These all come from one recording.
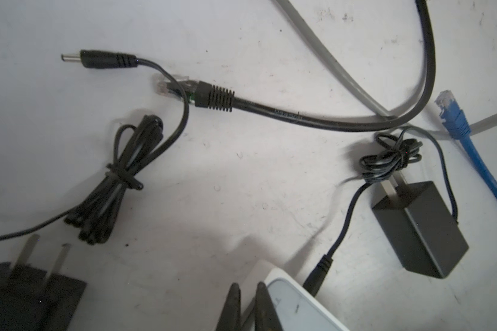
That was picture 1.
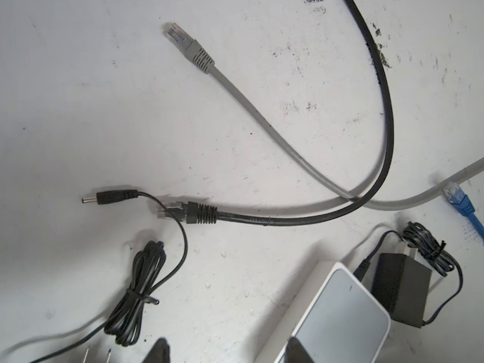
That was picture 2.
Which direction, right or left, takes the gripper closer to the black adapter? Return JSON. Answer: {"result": "right"}
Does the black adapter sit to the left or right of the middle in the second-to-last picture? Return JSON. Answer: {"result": "right"}
